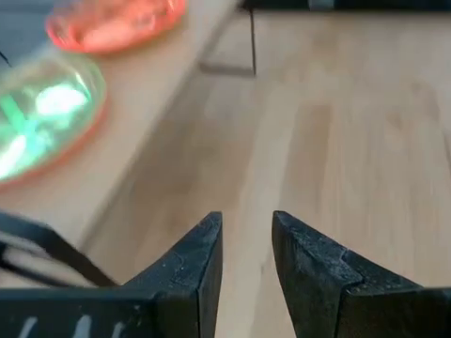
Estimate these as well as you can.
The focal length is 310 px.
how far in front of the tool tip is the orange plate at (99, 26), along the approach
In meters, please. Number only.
0.291
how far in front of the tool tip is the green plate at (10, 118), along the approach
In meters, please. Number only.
0.176
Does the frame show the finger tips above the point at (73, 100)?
no
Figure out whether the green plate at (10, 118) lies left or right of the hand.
left
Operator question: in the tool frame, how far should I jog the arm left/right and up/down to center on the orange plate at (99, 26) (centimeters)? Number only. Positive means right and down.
(-15.4, -9.5)
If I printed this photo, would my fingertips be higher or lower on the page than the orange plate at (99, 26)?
lower
